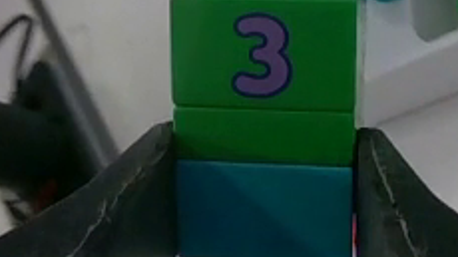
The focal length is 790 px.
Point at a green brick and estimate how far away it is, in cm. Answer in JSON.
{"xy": [265, 28], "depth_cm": 13.3}
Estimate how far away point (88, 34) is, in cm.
63.7
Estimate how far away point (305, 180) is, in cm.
13.7
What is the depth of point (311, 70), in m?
0.134
